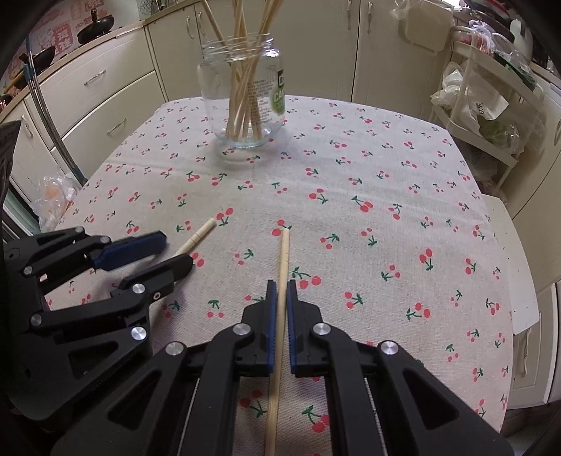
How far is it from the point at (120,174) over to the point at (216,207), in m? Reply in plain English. 0.164 m
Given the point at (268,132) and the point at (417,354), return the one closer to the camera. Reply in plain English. The point at (417,354) sits closer.
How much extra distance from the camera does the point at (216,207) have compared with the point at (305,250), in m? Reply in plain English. 0.025 m, approximately.
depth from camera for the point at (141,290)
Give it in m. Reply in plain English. Estimated at 0.089 m.
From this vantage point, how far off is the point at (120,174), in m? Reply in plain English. It's about 0.209 m away.
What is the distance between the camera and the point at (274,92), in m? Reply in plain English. Its depth is about 0.168 m.
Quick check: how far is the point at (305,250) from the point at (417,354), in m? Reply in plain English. Just about 0.104 m.
